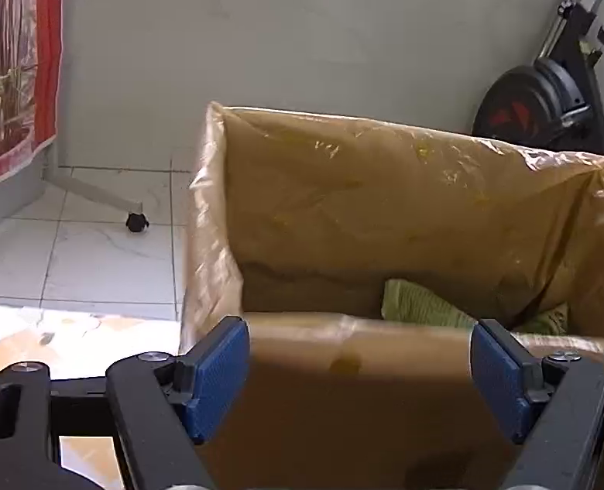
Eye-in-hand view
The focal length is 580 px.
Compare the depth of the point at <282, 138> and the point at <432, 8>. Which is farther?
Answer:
the point at <432, 8>
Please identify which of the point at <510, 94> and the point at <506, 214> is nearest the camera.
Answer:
the point at <506, 214>
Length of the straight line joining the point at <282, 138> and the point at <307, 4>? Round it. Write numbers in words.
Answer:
one hundred twelve centimetres
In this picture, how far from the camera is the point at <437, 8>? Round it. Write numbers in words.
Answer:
one hundred thirty-eight centimetres
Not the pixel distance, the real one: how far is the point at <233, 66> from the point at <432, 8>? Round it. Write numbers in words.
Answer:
fifty-three centimetres
